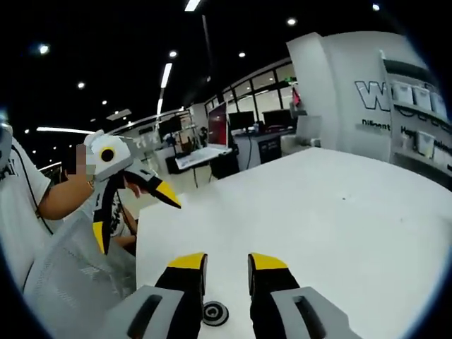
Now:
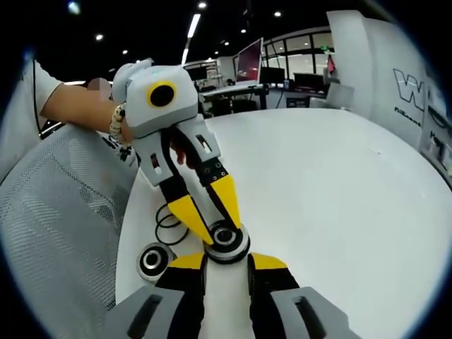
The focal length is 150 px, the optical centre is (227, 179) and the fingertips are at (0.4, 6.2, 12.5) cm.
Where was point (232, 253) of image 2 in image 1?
[217, 321]
